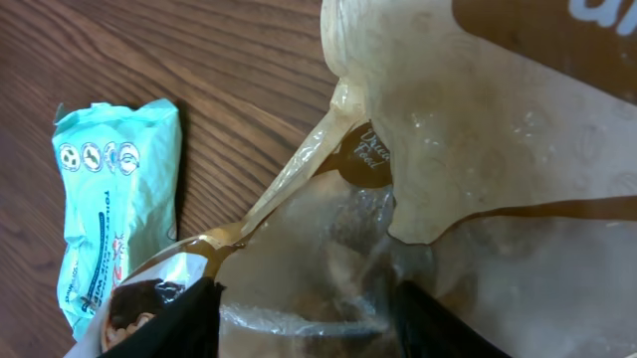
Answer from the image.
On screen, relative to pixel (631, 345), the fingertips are higher.
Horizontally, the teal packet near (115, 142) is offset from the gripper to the left.
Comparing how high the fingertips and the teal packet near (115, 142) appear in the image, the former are lower.
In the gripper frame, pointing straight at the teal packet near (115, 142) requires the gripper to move up.
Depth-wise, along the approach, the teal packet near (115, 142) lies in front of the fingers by 0.068 meters.
